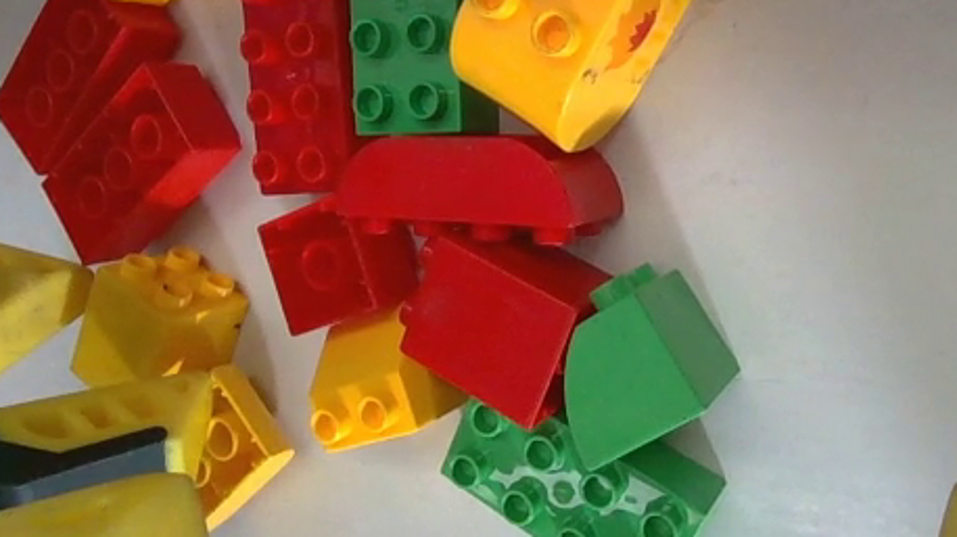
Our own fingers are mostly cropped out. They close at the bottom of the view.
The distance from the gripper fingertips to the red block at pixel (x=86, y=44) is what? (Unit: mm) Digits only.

232

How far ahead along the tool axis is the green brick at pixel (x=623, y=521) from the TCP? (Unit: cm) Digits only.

7.0

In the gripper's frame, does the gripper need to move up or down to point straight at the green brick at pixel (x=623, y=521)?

down

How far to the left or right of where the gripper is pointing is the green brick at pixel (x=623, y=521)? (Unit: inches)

right: 0.5

